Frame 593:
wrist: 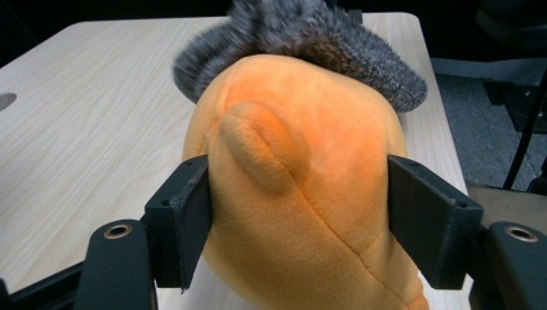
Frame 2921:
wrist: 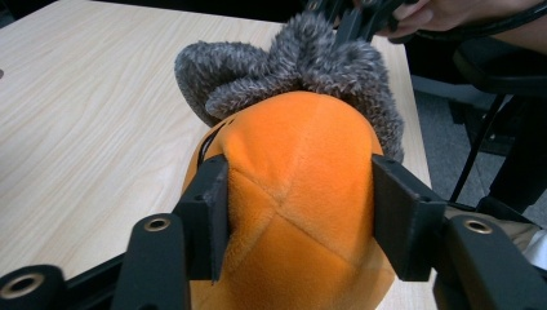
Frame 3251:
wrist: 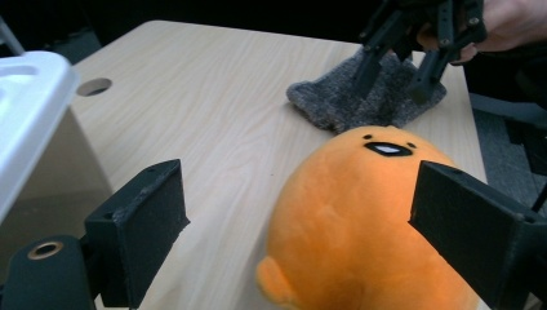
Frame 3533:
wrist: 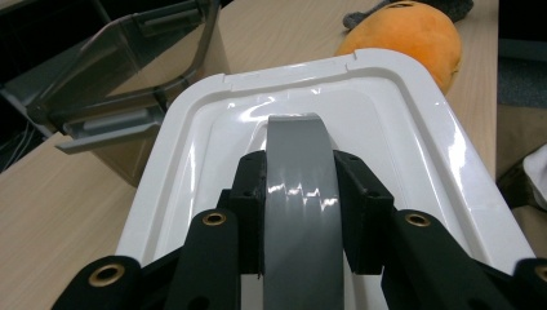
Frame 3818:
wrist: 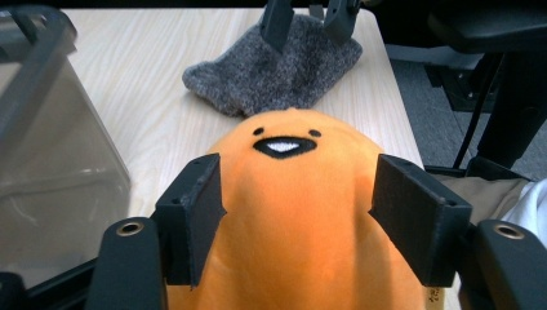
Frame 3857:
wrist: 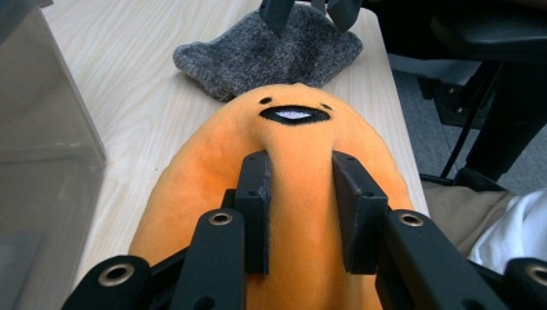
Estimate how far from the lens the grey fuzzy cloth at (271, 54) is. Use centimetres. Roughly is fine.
25 centimeters.

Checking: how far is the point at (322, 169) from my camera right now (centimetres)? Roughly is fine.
9 centimeters.

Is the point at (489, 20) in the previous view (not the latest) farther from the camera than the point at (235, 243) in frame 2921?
Yes.

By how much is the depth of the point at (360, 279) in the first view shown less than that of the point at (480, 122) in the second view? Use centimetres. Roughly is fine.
123 centimeters.

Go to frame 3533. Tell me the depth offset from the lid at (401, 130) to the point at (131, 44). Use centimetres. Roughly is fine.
25 centimeters.

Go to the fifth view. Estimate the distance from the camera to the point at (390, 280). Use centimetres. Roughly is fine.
9 centimeters.

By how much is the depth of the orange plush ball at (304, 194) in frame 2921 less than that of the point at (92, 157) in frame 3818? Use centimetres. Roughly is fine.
9 centimeters.

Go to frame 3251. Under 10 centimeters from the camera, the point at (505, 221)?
Yes.

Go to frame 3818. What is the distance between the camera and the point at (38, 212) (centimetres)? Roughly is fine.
12 centimeters.

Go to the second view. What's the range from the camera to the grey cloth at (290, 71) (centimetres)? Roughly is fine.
13 centimeters.

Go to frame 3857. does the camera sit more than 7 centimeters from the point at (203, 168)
Yes.

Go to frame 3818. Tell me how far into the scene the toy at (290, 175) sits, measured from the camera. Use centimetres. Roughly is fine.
9 centimeters.

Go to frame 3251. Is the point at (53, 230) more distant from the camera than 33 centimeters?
No.

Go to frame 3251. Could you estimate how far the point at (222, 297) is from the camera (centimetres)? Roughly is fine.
21 centimeters.

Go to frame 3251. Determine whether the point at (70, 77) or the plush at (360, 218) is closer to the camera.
The plush at (360, 218).

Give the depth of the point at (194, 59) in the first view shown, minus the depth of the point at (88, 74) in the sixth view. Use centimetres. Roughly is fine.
-12 centimeters.

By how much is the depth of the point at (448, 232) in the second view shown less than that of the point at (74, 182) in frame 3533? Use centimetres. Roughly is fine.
30 centimeters.

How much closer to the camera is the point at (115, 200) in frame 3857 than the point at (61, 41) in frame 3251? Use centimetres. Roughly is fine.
192 centimeters.

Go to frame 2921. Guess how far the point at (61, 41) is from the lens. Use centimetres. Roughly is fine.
40 centimeters.

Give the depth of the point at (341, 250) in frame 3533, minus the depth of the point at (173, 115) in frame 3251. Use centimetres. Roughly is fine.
-28 centimeters.

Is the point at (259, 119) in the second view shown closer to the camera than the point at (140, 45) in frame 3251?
Yes.

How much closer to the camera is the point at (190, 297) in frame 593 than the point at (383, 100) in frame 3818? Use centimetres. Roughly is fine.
12 centimeters.

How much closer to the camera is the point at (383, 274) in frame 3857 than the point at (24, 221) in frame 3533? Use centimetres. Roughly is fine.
26 centimeters.

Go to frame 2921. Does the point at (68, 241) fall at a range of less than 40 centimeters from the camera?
Yes.

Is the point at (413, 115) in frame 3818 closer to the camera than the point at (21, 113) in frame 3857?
No.

